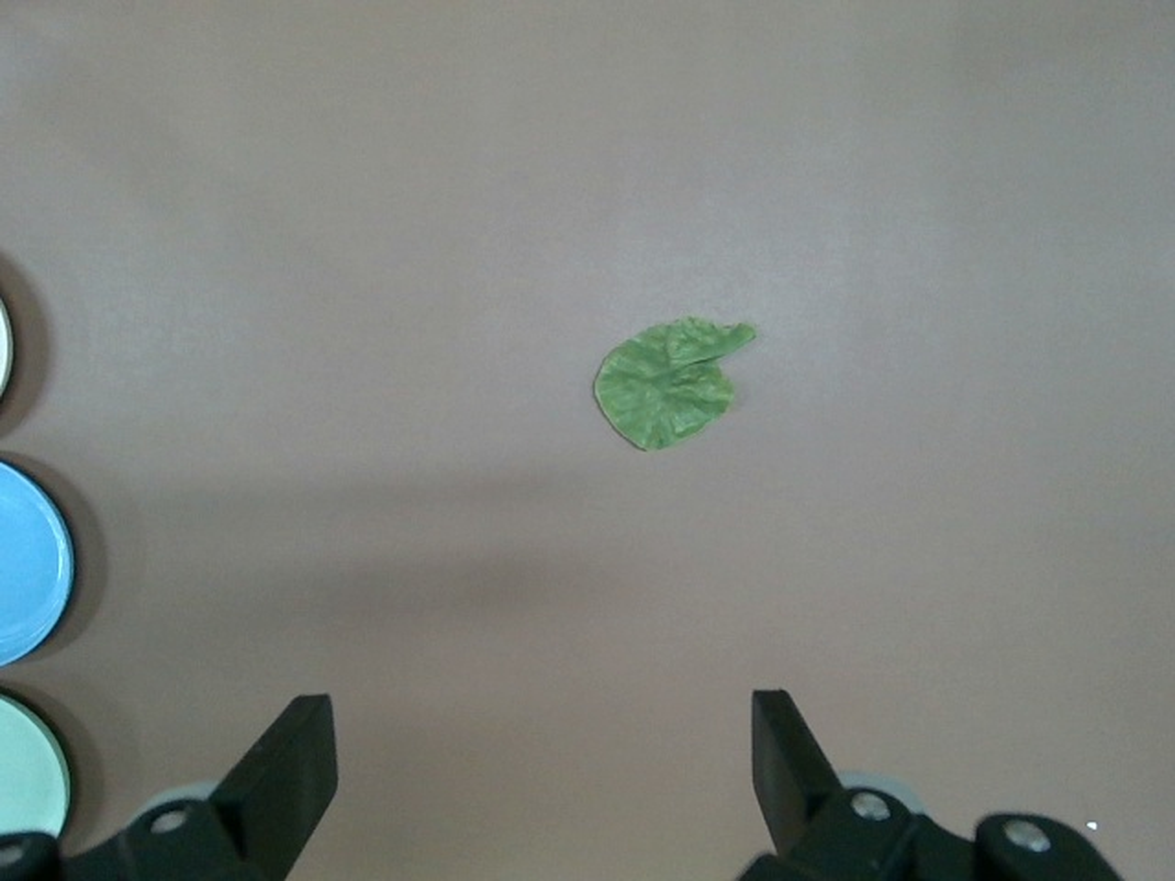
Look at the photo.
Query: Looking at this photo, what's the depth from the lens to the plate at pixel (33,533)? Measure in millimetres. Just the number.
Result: 634
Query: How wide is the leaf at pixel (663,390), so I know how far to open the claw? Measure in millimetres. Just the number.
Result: 96
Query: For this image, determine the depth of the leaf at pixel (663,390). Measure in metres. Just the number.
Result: 0.622
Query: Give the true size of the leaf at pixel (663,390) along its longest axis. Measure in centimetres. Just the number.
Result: 14.7
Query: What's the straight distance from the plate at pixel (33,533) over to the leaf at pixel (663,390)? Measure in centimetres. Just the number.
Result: 58.0
